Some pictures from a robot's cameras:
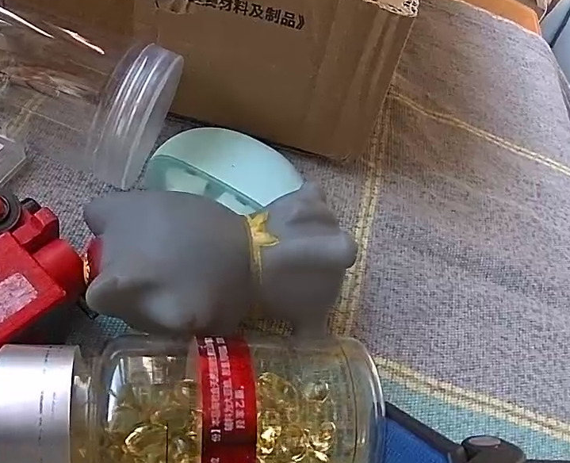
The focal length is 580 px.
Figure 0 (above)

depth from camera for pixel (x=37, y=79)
18.0 cm
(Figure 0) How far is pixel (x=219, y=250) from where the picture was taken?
15.7 cm
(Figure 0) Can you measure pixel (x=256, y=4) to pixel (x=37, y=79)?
7.9 cm
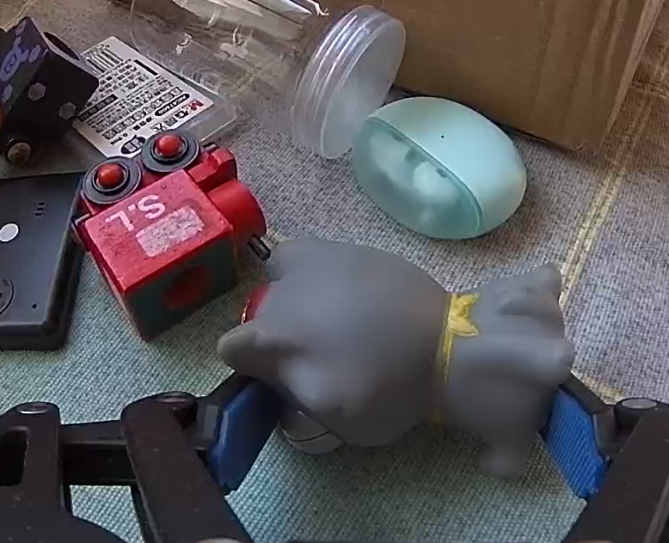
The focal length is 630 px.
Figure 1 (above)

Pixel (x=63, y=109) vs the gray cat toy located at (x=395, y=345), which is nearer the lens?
the gray cat toy located at (x=395, y=345)
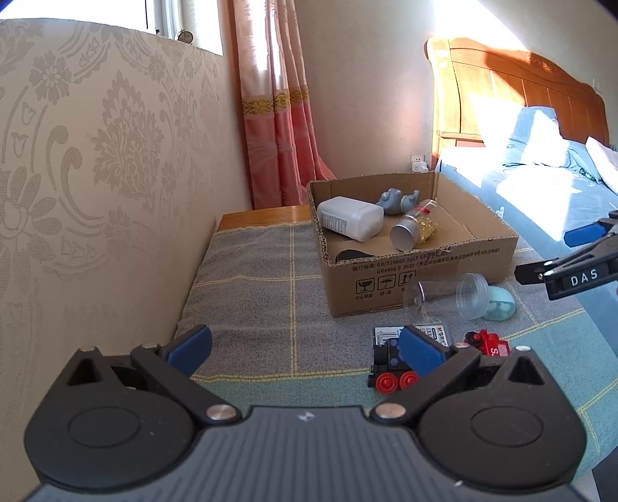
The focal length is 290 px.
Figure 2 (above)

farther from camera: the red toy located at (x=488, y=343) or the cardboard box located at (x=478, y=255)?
the cardboard box
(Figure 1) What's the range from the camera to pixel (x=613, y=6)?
16.6 cm
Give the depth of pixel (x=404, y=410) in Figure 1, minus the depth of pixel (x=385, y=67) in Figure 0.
-8.5 cm
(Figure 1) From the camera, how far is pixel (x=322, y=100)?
19.0 cm
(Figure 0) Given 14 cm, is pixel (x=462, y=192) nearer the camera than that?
no
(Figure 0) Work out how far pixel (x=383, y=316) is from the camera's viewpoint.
20.6 cm
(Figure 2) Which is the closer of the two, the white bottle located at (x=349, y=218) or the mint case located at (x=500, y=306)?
the mint case
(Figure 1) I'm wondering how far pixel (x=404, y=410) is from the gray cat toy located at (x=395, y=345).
1.3 cm
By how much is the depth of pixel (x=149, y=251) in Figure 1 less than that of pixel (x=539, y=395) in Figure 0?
3.6 cm
